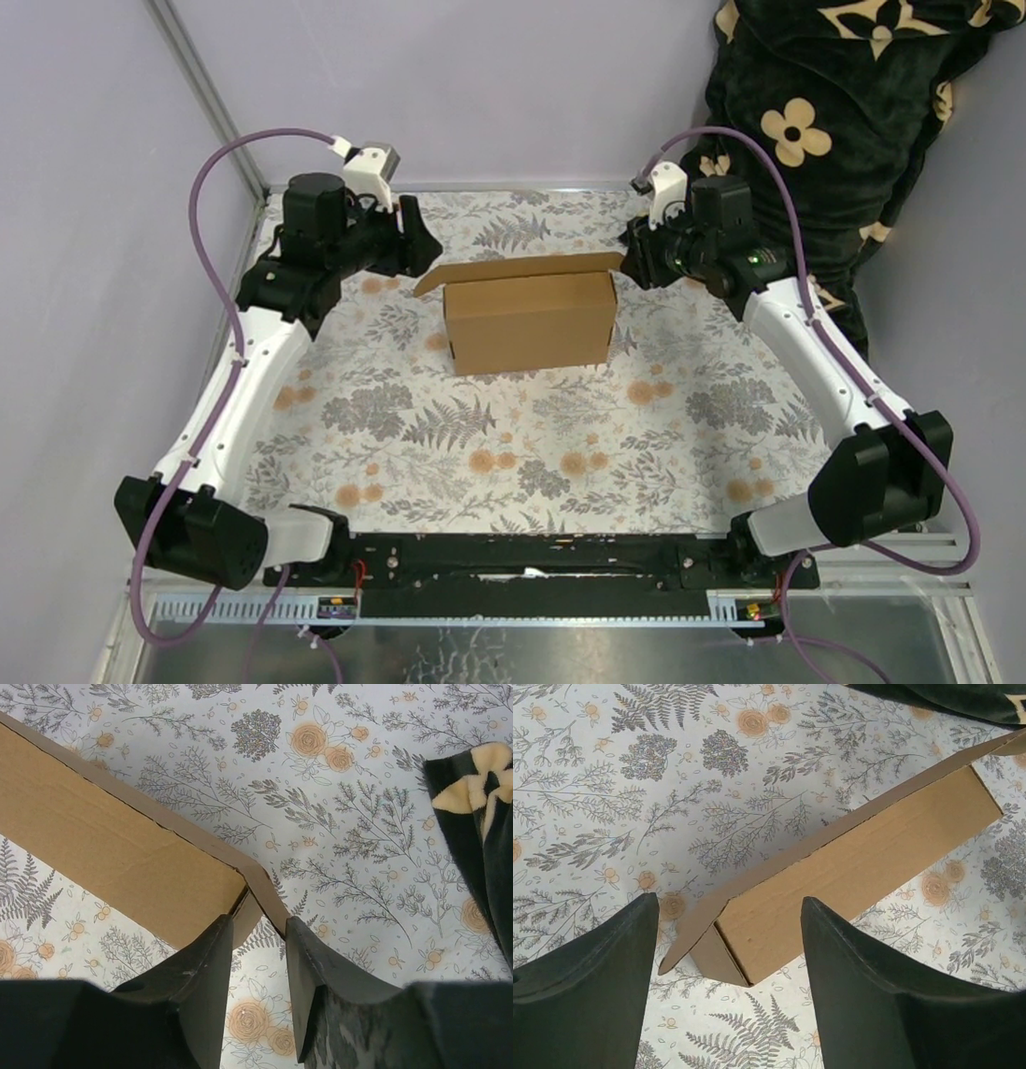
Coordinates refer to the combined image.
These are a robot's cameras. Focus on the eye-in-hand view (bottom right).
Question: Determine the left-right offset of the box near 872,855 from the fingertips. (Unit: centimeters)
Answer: Should be 10.0 cm right.

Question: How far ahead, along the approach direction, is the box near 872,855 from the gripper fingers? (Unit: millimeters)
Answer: 102 mm forward.

